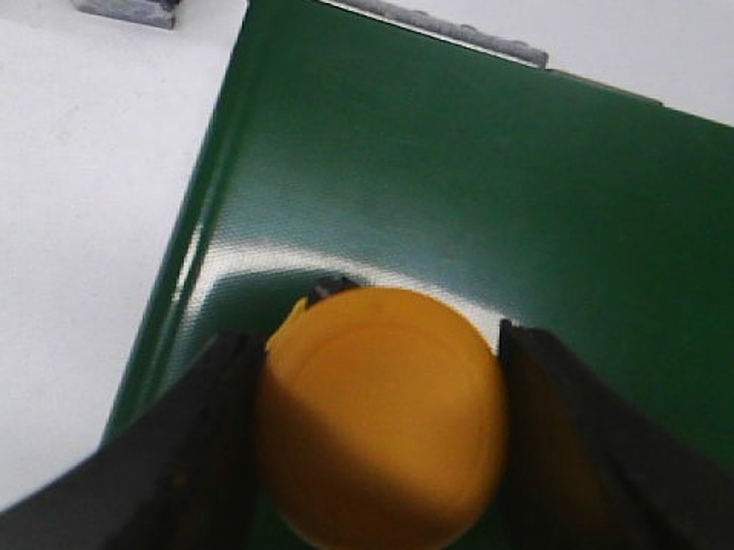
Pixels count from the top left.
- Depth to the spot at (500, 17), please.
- Approximately 26.3cm
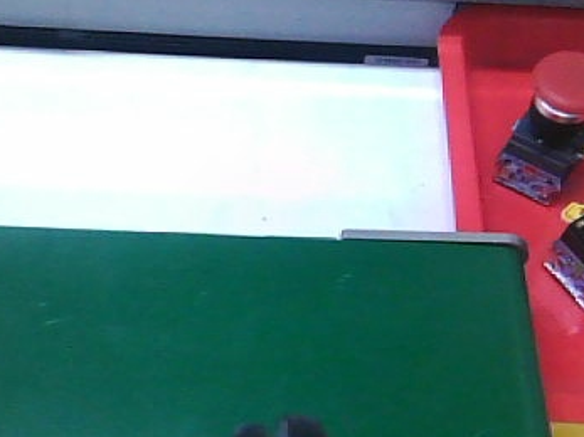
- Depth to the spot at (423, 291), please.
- Approximately 33.5cm
